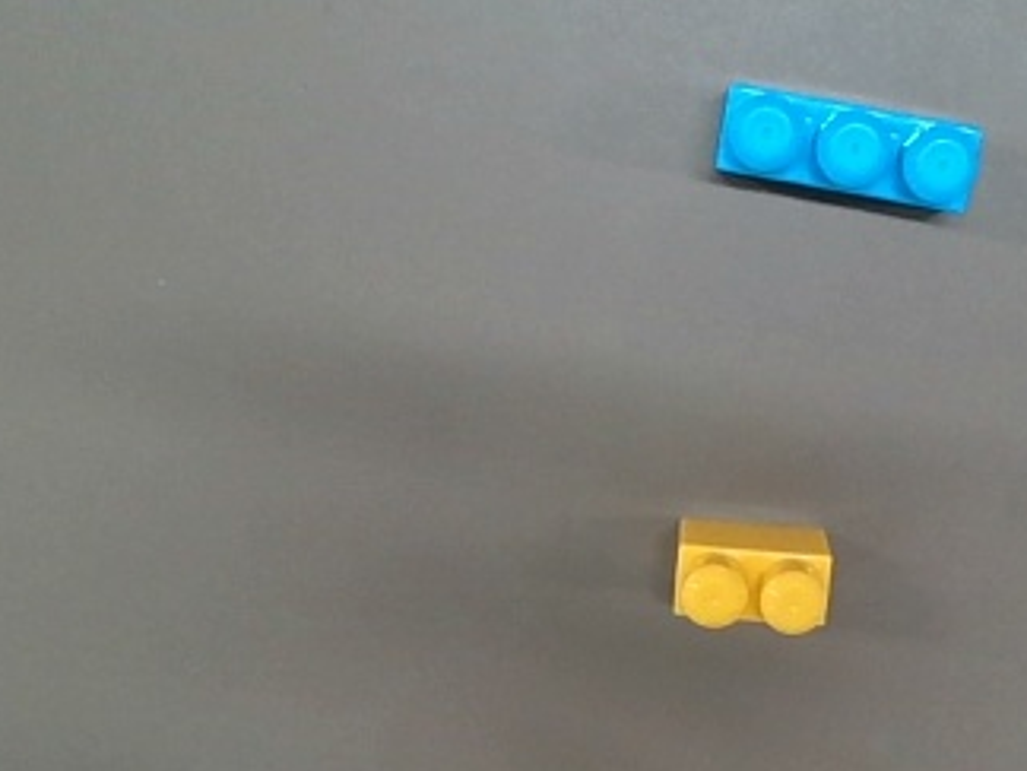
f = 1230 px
wondering how long the block at <838, 147> is
Approximately 93 mm
More than 16 mm wide: is that true of the block at <838, 147>? Return a boolean.
True
